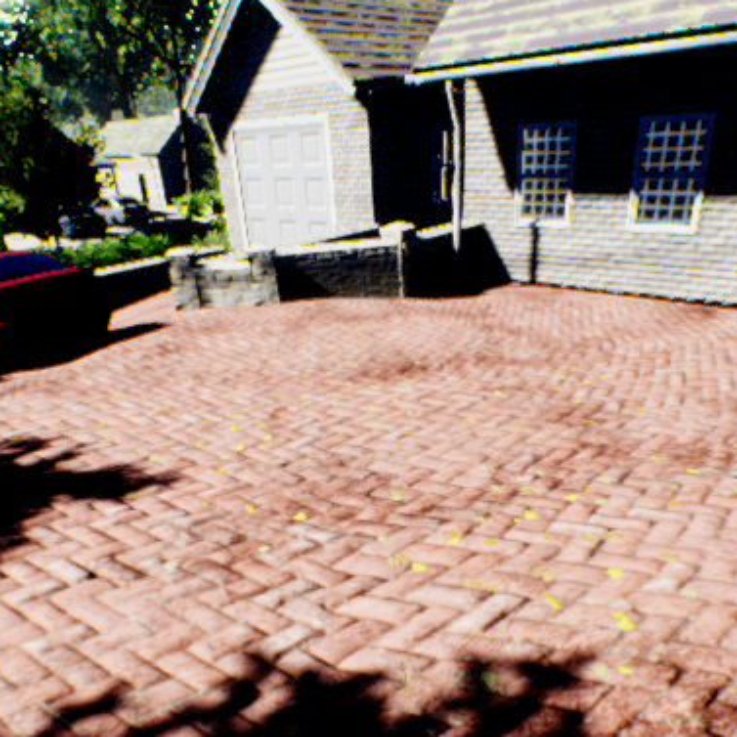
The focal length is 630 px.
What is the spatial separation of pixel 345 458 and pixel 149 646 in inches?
93.6

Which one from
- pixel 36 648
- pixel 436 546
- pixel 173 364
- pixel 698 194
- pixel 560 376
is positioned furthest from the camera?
pixel 698 194

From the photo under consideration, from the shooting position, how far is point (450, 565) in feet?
12.7

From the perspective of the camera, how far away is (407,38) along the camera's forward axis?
15.1 meters

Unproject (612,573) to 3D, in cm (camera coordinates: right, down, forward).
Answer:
(153, 129, 378)

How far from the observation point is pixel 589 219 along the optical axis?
10862 millimetres

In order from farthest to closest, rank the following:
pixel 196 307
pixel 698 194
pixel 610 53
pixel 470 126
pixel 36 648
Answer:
pixel 470 126, pixel 196 307, pixel 698 194, pixel 610 53, pixel 36 648

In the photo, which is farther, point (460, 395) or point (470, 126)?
point (470, 126)

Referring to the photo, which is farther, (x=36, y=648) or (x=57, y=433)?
(x=57, y=433)

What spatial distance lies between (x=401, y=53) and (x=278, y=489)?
1215cm

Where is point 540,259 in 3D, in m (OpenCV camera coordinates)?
(3.05, -1.85, 11.62)

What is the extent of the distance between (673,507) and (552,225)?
24.9 ft

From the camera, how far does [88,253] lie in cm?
1781

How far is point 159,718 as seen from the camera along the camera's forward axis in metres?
2.83

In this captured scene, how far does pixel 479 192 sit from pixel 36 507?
9614mm

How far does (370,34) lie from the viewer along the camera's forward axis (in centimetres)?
1426

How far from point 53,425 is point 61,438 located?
429 mm

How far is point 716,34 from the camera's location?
811 centimetres

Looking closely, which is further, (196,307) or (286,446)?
(196,307)

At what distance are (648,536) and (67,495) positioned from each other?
446 cm

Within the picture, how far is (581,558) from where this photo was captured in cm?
395

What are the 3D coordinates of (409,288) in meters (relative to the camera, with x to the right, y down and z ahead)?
(0.68, -1.26, 10.85)

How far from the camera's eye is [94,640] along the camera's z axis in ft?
11.1
